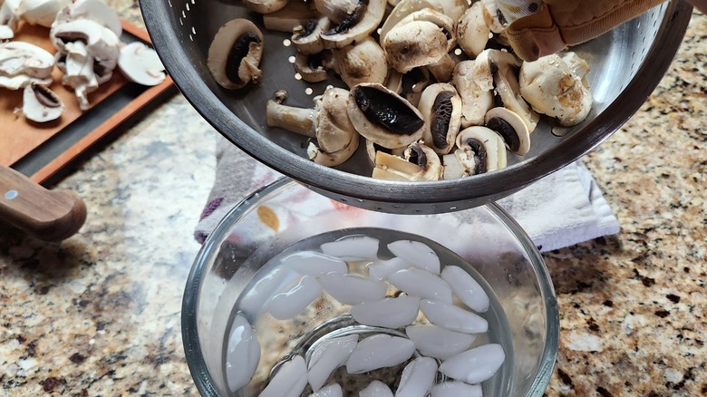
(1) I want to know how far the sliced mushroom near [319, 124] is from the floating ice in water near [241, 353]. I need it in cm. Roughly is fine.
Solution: 15 centimetres
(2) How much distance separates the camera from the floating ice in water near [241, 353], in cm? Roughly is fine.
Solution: 60 centimetres
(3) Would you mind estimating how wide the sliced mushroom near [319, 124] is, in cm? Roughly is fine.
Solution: 4 centimetres
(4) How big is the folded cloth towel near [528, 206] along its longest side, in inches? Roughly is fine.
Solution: 11 inches
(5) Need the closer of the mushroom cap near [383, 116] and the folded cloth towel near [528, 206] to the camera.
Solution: the mushroom cap
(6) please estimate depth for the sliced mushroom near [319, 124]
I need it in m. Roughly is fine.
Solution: 0.56 metres
